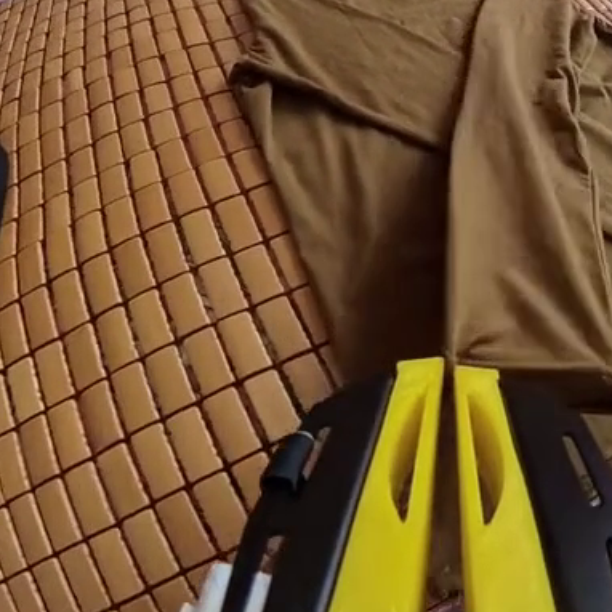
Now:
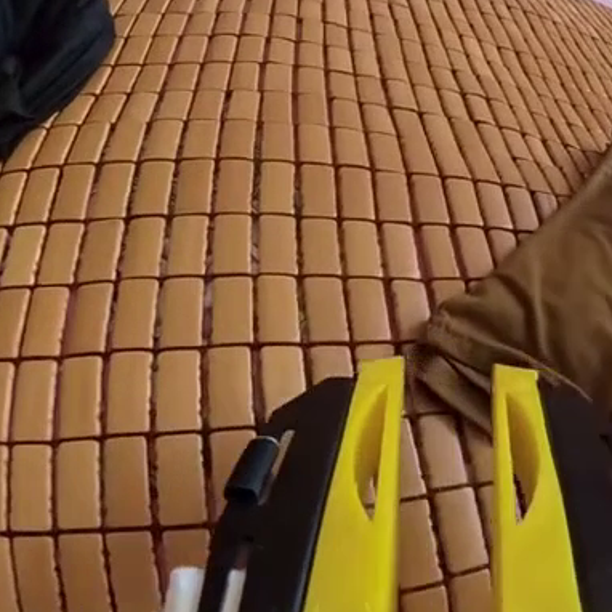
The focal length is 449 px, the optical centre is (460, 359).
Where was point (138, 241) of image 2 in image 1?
[109, 334]
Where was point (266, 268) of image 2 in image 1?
[221, 312]
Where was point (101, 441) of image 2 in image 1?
[153, 507]
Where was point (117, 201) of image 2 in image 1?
[77, 308]
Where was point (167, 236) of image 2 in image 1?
[130, 320]
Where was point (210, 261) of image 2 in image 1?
[174, 327]
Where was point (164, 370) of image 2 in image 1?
[176, 432]
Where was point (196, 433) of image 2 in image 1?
[220, 471]
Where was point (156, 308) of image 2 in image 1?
[148, 385]
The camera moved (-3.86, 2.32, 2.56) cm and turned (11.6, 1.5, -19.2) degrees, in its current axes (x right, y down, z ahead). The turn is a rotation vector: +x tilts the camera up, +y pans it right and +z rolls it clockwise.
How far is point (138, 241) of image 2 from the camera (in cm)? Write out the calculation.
In image 1: (109, 334)
Lens distortion: too large to triangulate
Estimated depth ≈ 20.3 cm
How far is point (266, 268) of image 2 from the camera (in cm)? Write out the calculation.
In image 1: (221, 312)
Lens distortion: too large to triangulate
Estimated depth ≈ 22.6 cm
